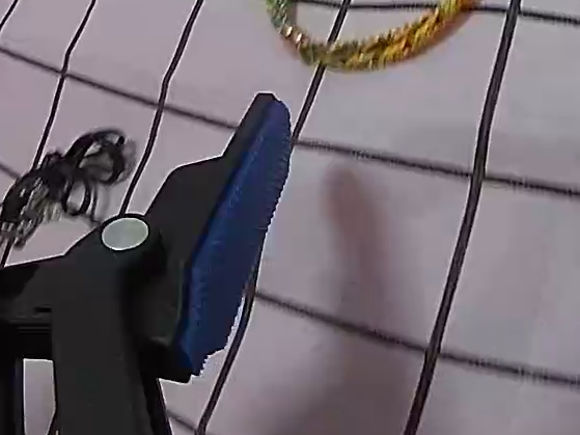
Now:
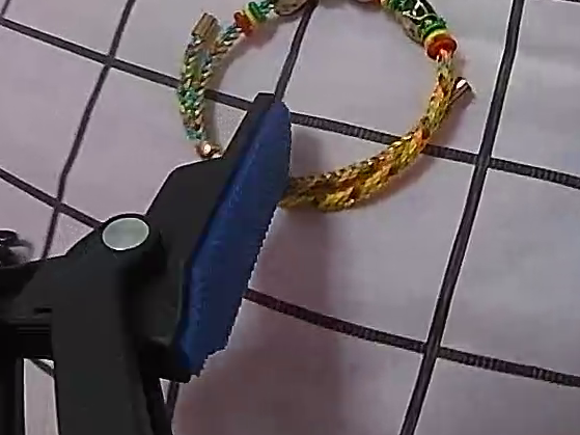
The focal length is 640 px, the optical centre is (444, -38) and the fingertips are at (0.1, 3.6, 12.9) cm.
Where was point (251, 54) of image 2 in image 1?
out of view
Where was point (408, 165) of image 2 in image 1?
[451, 15]
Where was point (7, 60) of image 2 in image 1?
[113, 0]
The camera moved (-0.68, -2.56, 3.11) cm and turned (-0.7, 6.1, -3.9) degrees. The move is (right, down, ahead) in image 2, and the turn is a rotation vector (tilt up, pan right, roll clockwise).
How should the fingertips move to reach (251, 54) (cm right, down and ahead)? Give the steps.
Match in image 1: out of view, so can't triangulate
Depth by eye: about 13.8 cm
Right of the camera: about -4.3 cm
Down from the camera: about 2.1 cm
From the fingertips = (right, down, depth) - fingertips = (-4.3, 2.1, 13.8) - (0.1, 3.6, 12.9) = (-4.4, -1.5, 0.9) cm
Is that point where the fingertips would close? maybe
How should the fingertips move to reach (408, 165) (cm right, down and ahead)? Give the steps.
Match in image 1: (451, 15)
Lens distortion: small
With the camera's turn undone = (451, 15) rotated by (0.7, -6.1, 3.9) degrees = (379, 5)
Shift in y = 5 - 165 = -160 px
Pixels from centre = 5 - (-38) = 43 px
Depth = (focal length * move down - pixels from centre * move ahead) / shift = (640 * (-2.56) - 43 * 3.11) / (-160) = (-1638.4 - 133.73) / (-160) = -1772.13 / (-160) = 11.1 cm
Right of the camera = (x - centre x) * depth / focal length = (408 - 444) * 11.1 / 640 = -0.6 cm
Down from the camera = (y - centre y) * depth / focal length = (165 - (-38)) * 11.1 / 640 = 3.5 cm
From the fingertips = (right, down, depth) - fingertips = (-0.6, 3.5, 11.1) - (0.1, 3.6, 12.9) = (-0.7, -0.1, -1.8) cm
Is that point where the fingertips would close? yes
